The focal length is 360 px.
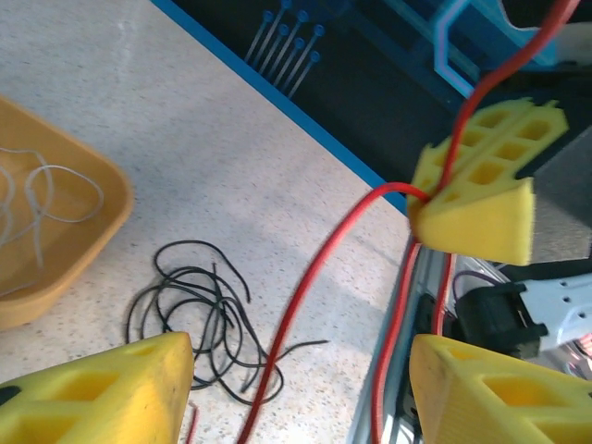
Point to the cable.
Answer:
(288, 316)

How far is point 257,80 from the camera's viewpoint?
688 millimetres

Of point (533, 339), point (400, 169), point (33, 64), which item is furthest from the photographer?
point (400, 169)

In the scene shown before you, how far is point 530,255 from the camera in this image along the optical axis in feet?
0.412

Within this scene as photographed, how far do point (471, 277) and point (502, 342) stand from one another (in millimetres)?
314

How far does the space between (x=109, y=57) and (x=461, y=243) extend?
1.777ft

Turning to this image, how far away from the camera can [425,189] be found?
138mm

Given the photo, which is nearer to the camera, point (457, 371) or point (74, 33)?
point (457, 371)

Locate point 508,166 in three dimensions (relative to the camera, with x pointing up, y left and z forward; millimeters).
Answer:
(18, -72, 120)

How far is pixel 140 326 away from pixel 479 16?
59.8 centimetres

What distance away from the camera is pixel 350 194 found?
1.997ft

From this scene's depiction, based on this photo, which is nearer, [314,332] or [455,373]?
[455,373]

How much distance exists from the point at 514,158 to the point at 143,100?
1.572 ft

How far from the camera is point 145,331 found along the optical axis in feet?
1.046

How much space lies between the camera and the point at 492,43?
20.79 inches

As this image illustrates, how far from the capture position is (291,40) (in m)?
0.645

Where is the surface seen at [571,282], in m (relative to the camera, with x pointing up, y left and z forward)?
(-0.063, -0.282, 0.365)

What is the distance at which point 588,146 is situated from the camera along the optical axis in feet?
0.369
